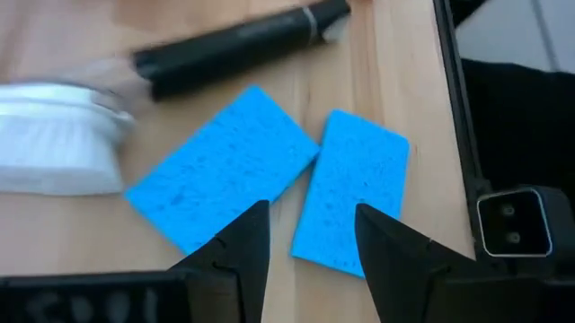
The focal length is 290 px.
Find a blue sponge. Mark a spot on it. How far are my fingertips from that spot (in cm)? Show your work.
Where the fingertips would meet: at (317, 215), depth ≈ 11.0 cm
Blue sponge: at (358, 176), depth ≈ 19.4 cm
Ahead = object depth − fingertip depth = 19.4 − 11.0 = 8.4 cm
Right of the fingertips ≈ 3.5 cm
Down from the fingertips ≈ -1.1 cm
Total distance = √(ahead² + right² + down²) = √(8.4² + 3.5² + (-1.1)²) = 9.2 cm
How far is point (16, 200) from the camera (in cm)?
15.2
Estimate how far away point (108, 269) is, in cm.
15.4
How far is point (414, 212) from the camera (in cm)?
21.5
